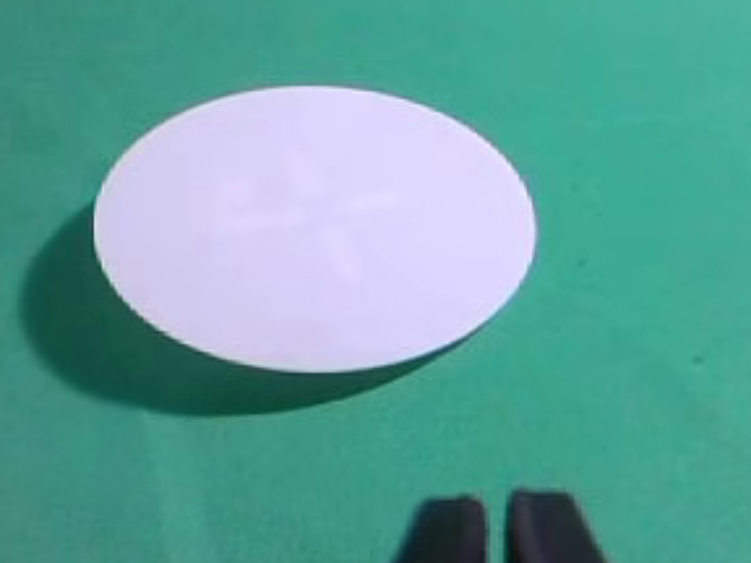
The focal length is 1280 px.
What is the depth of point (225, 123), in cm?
37.7
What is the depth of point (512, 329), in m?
0.320
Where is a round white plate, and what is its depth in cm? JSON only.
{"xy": [295, 228], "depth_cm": 34.4}
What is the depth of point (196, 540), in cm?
27.4
